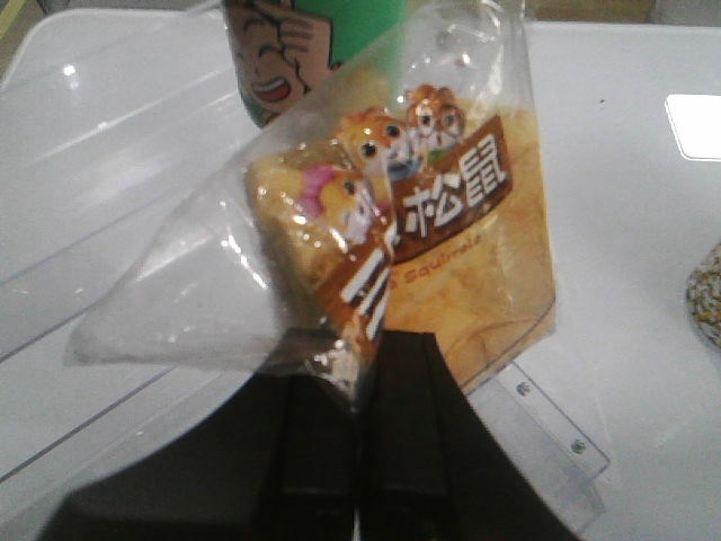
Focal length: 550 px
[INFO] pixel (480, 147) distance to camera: 13.7 cm
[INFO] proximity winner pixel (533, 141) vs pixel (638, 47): Pixel (533, 141)
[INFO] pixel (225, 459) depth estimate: 7.1 cm
